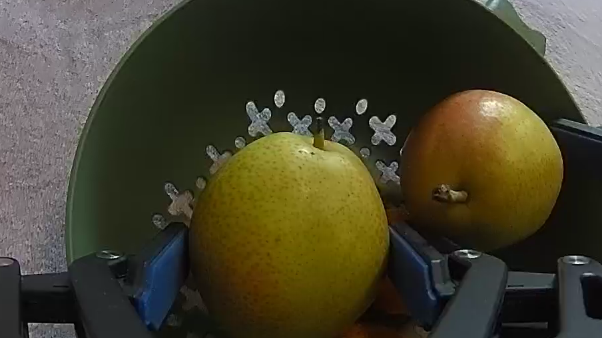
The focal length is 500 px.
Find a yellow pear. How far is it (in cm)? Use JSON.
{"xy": [288, 227], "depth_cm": 12.0}
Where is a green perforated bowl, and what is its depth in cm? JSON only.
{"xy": [291, 41], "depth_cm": 20.1}
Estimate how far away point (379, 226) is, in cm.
13.0
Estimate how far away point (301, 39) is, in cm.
20.1
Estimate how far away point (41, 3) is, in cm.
23.5
